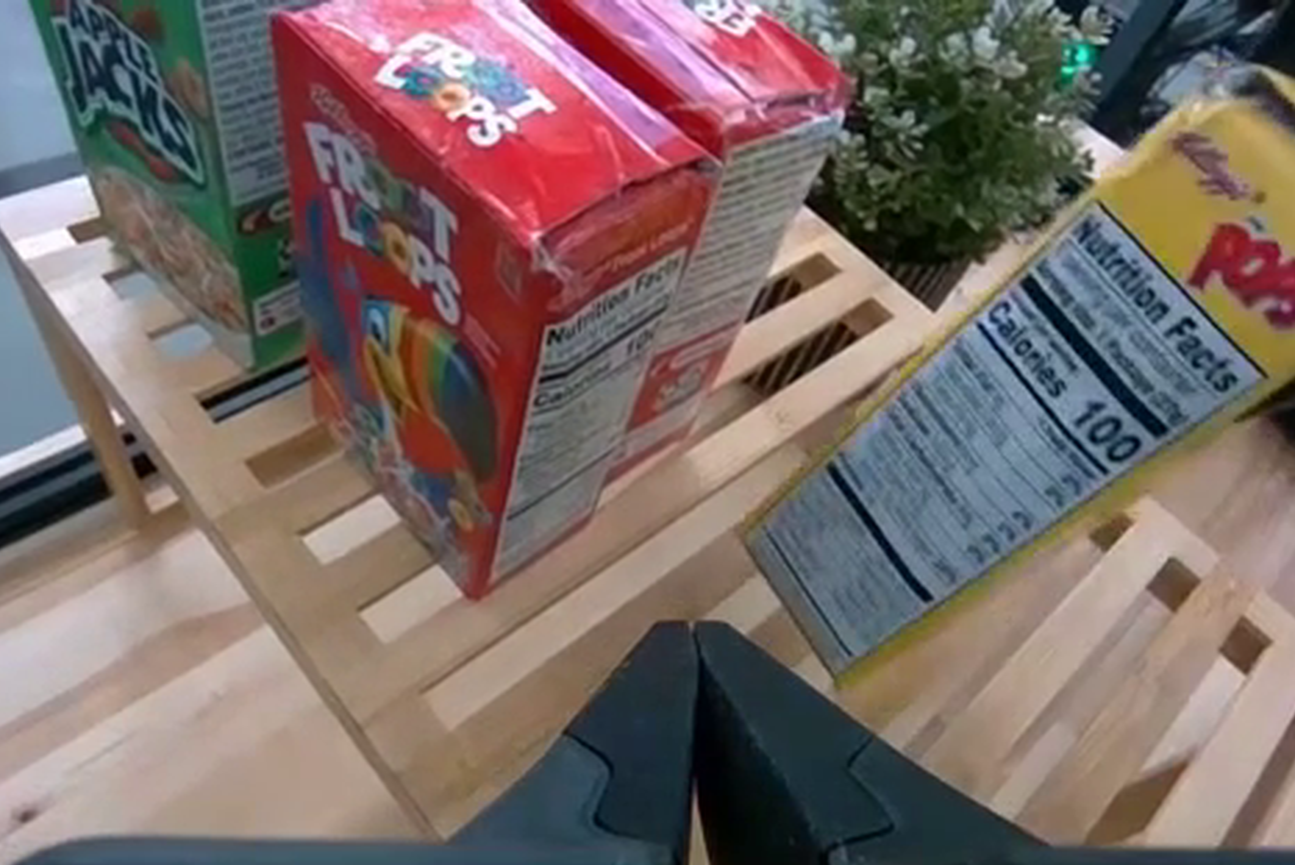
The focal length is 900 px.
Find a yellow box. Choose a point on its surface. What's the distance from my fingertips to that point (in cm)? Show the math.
Where the fingertips would meet: at (700, 666), depth ~ 11.0 cm
Yellow box: at (1243, 246), depth ~ 13.9 cm
Ahead = object depth - fingertip depth = 13.9 - 11.0 = 2.9 cm
Right of the fingertips ~ 8.8 cm
Down from the fingertips ~ -6.0 cm
Total distance = sqrt(ahead**2 + right**2 + down**2) = sqrt(2.9**2 + 8.8**2 + (-6.0)**2) = 11.0 cm
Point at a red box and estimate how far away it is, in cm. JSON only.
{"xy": [496, 184], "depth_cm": 13.9}
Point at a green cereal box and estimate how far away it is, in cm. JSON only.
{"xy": [157, 59], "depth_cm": 18.7}
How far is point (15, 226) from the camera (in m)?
0.269
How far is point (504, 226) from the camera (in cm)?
13.7
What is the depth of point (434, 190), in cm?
14.7
